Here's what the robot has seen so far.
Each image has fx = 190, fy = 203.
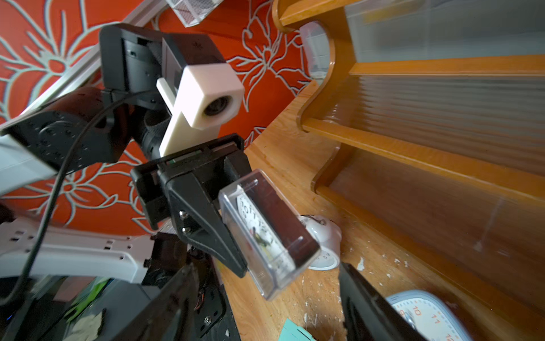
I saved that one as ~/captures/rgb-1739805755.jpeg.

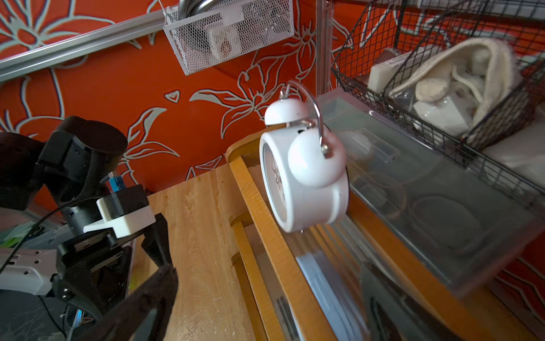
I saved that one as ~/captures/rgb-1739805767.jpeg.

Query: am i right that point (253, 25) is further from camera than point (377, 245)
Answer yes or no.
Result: Yes.
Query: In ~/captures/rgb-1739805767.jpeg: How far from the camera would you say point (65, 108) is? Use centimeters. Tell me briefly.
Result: Depth: 48.8 cm.
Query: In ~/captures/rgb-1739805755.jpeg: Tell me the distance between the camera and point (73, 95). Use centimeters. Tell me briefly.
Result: 19.5 cm from the camera.
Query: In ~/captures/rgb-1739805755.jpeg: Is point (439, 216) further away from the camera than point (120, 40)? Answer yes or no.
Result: Yes.
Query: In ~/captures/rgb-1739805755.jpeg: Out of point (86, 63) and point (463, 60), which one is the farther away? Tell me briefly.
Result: The farther one is point (86, 63).
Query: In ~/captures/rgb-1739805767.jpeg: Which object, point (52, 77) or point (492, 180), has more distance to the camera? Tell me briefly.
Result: Point (52, 77), by depth.
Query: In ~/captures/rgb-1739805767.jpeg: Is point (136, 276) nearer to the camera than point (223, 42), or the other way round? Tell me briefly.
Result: Point (223, 42) is nearer the lens.
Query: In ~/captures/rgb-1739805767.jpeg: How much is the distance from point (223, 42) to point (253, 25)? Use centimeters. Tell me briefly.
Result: Around 6.9 cm, point to point.
